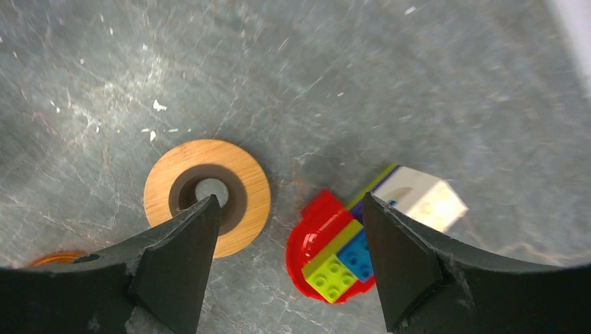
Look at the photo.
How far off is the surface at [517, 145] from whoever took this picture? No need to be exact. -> 12in
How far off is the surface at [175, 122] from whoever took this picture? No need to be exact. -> 10in
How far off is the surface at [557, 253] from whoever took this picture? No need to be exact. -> 13in
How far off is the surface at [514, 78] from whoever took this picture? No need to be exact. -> 12in
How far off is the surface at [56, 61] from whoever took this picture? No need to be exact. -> 9in
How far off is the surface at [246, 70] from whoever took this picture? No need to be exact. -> 10in
